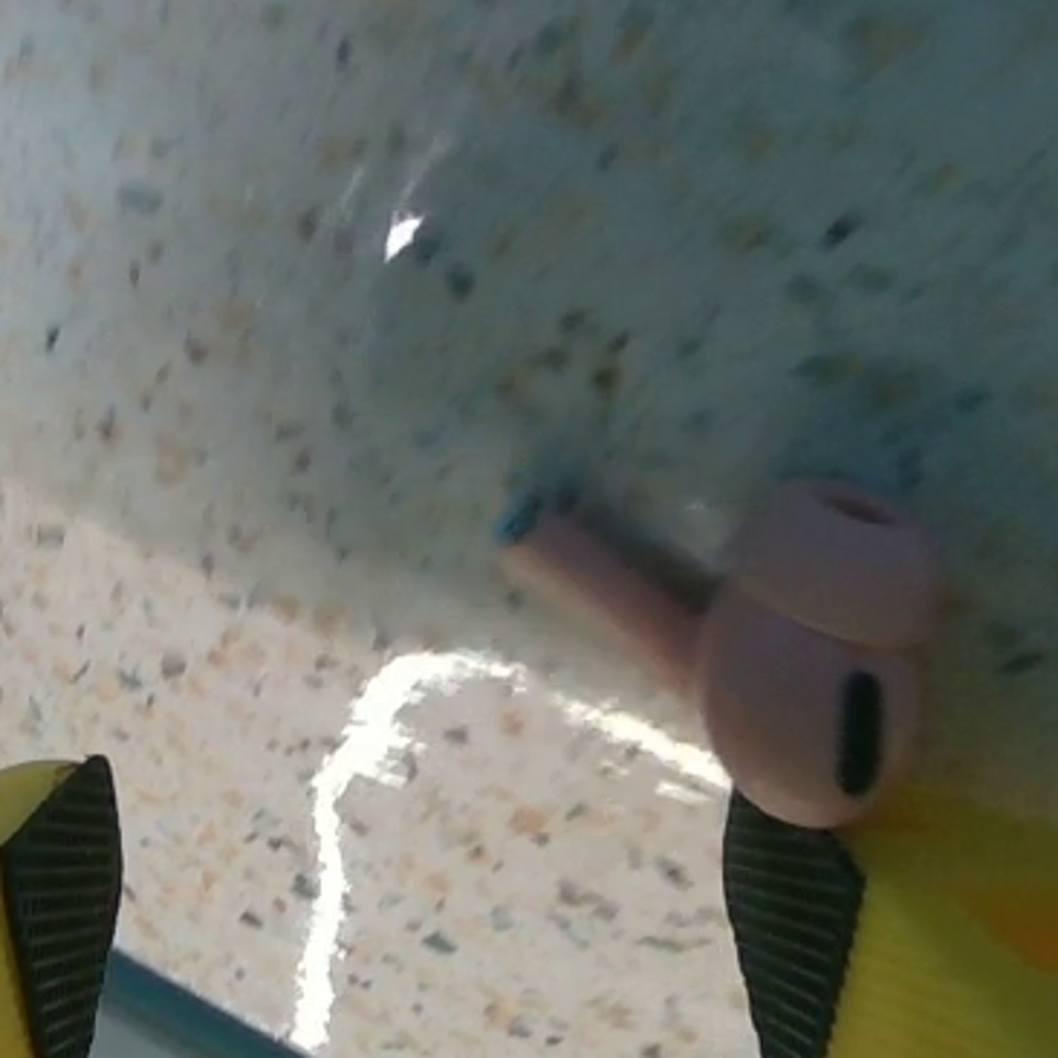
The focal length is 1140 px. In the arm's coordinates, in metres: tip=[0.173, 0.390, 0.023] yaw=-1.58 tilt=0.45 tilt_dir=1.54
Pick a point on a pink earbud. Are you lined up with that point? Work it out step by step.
Pink earbud: at (793, 660)
Going straight down, the gripper lands at: (479, 720)
Offset right in the image ~ 0.027 m
Offset up in the image ~ 0.022 m
Image right, in the arm's axes = (cos(yaw), sin(yaw)) = (cos(-1.58), sin(-1.58)) = (-0.009, -1.000)
Image up, in the arm's axes = (-sin(yaw), cos(yaw)) = (1.000, -0.009)
Move = offset right * image right + offset up * image up = 0.027 * (-0.009, -1.000) + 0.022 * (1.000, -0.009) = (0.022, -0.027) m
New position = tip + move = (0.173, 0.390) + (0.022, -0.027) = (0.195, 0.363) m
Distance to move = sqrt(0.022**2 + (-0.027)**2) = 0.035 m
Lined up (within 0.02 m)? 0.035 >= 0.02, so no
